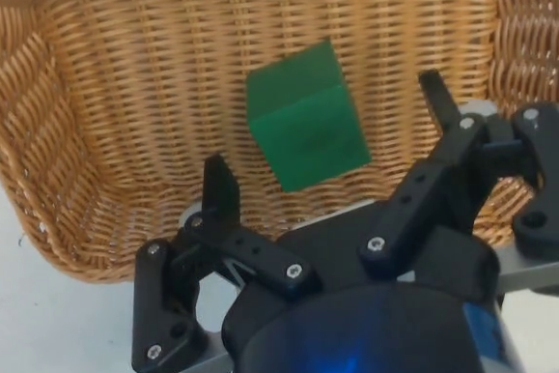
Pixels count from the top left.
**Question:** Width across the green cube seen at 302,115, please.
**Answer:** 2.0 in

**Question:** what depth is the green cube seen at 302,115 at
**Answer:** That's 11.3 in.

